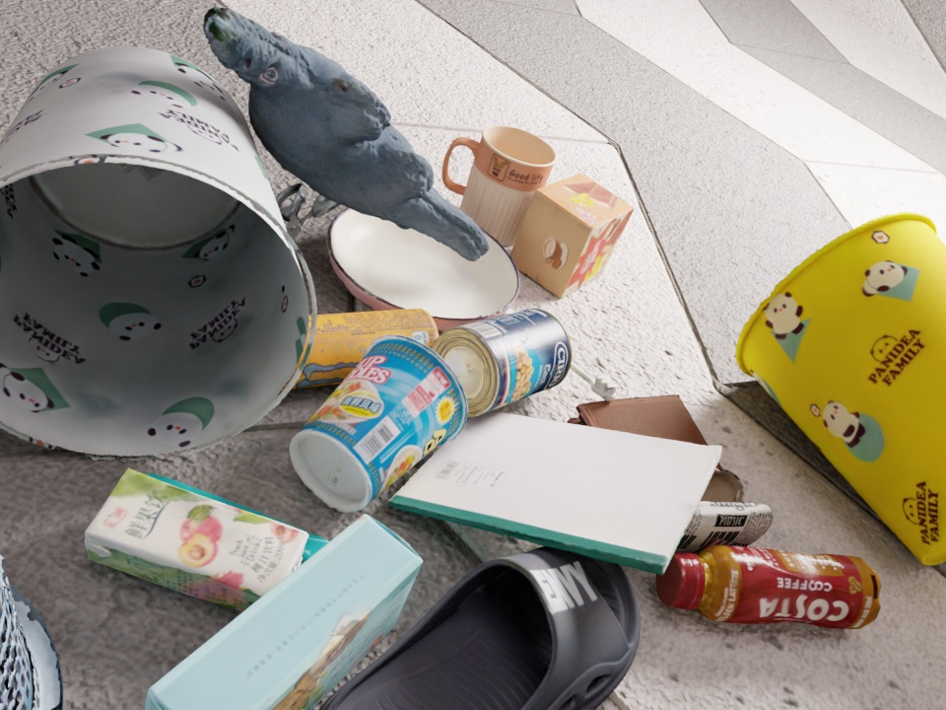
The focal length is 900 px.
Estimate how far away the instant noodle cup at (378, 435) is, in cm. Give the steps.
Edge pixels: (300, 480), (446, 363)
Actual size ≈ 13.7 cm
Apparent size = √((446 - 300)² + (480 - 363)²) = 187 px
Distance = focal length × actual size / apparent size = 900 × 13.7 / 187 = 65.9 cm
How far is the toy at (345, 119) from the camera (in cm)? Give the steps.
Edge pixels: (201, 25), (486, 254)
Actual size ≈ 31.0 cm
Apparent size = √((486 - 201)² + (254 - 25)²) = 366 px
Distance = focal length × actual size / apparent size = 900 × 31.0 / 366 = 76.2 cm
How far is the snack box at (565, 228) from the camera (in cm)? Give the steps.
Edge pixels: (599, 184), (534, 281)
Actual size ≈ 12.6 cm
Apparent size = √((599 - 534)² + (281 - 184)²) = 117 px
Distance = focal length × actual size / apparent size = 900 × 12.6 / 117 = 96.9 cm
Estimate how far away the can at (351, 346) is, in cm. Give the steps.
Edge pixels: (311, 348), (438, 336)
Actual size ≈ 10.5 cm
Apparent size = √((438 - 311)² + (348 - 336)²) = 128 px
Distance = focal length × actual size / apparent size = 900 × 10.5 / 128 = 73.8 cm
